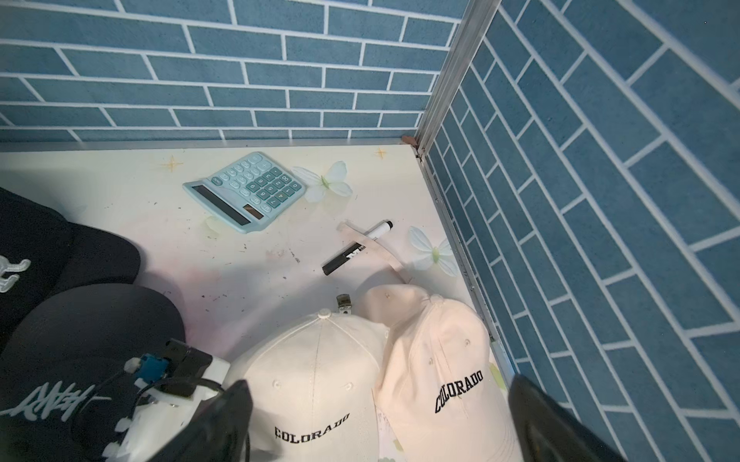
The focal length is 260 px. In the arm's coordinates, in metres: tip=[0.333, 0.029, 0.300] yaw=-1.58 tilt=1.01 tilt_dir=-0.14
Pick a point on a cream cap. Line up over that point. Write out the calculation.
Cream cap: pixel (441, 359)
Where the gripper would land: (335, 398)
Offset right in the image ≈ 0.132 m
Offset up in the image ≈ 0.042 m
Image right, in the arm's axes = (cos(yaw), sin(yaw)) = (cos(-1.58), sin(-1.58)) = (-0.009, -1.000)
Image up, in the arm's axes = (-sin(yaw), cos(yaw)) = (1.000, -0.009)
Move = offset right × image right + offset up × image up = 0.132 × (-0.009, -1.000) + 0.042 × (1.000, -0.009) = (0.041, -0.132) m
Goal = tip + move = (0.333, 0.029) + (0.041, -0.132) = (0.374, -0.103) m
Length of the move = √(0.041² + (-0.132)²) = 0.138 m
Lined up before the move (within 0.02 m)? 0.138 ≥ 0.02, so no
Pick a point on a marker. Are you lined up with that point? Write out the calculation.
Marker: pixel (342, 259)
Where the gripper would land: (335, 398)
Offset right in the image ≈ 0.002 m
Offset up in the image ≈ 0.188 m
Image right, in the arm's axes = (cos(yaw), sin(yaw)) = (cos(-1.58), sin(-1.58)) = (-0.009, -1.000)
Image up, in the arm's axes = (-sin(yaw), cos(yaw)) = (1.000, -0.009)
Move = offset right × image right + offset up × image up = 0.002 × (-0.009, -1.000) + 0.188 × (1.000, -0.009) = (0.188, -0.004) m
Goal = tip + move = (0.333, 0.029) + (0.188, -0.004) = (0.521, 0.025) m
Length of the move = √(0.188² + (-0.004)²) = 0.188 m
Lined up (within 0.02 m)? 0.188 ≥ 0.02, so no
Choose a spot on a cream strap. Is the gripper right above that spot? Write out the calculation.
Cream strap: pixel (377, 252)
Where the gripper would land: (335, 398)
Offset right in the image ≈ 0.063 m
Offset up in the image ≈ 0.212 m
Image right, in the arm's axes = (cos(yaw), sin(yaw)) = (cos(-1.58), sin(-1.58)) = (-0.009, -1.000)
Image up, in the arm's axes = (-sin(yaw), cos(yaw)) = (1.000, -0.009)
Move = offset right × image right + offset up × image up = 0.063 × (-0.009, -1.000) + 0.212 × (1.000, -0.009) = (0.211, -0.065) m
Goal = tip + move = (0.333, 0.029) + (0.211, -0.065) = (0.544, -0.036) m
Length of the move = √(0.211² + (-0.065)²) = 0.221 m
Lined up (within 0.02 m)? 0.221 ≥ 0.02, so no
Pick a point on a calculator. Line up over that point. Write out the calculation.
Calculator: pixel (244, 192)
Where the gripper would land: (335, 398)
Offset right in the image ≈ -0.168 m
Offset up in the image ≈ 0.272 m
Image right, in the arm's axes = (cos(yaw), sin(yaw)) = (cos(-1.58), sin(-1.58)) = (-0.009, -1.000)
Image up, in the arm's axes = (-sin(yaw), cos(yaw)) = (1.000, -0.009)
Move = offset right × image right + offset up × image up = -0.168 × (-0.009, -1.000) + 0.272 × (1.000, -0.009) = (0.274, 0.166) m
Goal = tip + move = (0.333, 0.029) + (0.274, 0.166) = (0.607, 0.195) m
Length of the move = √(0.274² + 0.166²) = 0.320 m
Lined up before the move (within 0.02 m)? 0.320 ≥ 0.02, so no
